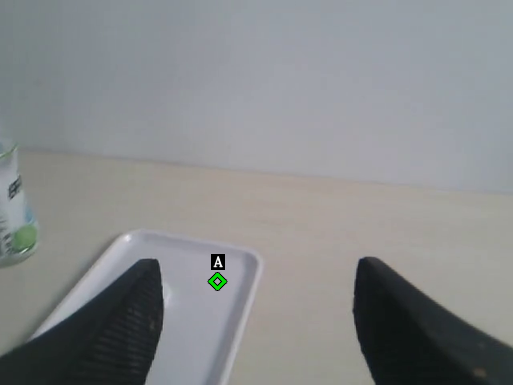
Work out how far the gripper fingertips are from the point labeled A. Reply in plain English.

Distance from the fingertips to the point labeled A: 360 millimetres.

